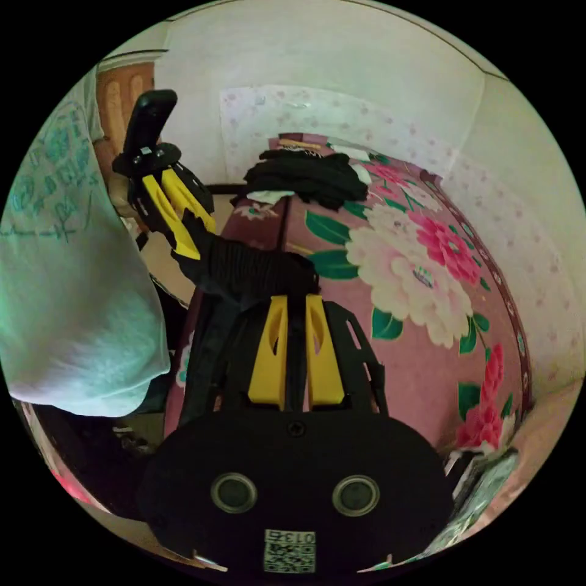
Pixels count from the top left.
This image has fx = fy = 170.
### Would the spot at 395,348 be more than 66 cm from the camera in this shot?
No

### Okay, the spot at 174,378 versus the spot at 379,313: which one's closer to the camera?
The spot at 174,378

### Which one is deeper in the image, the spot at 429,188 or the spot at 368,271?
The spot at 429,188

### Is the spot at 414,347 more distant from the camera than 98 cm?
No

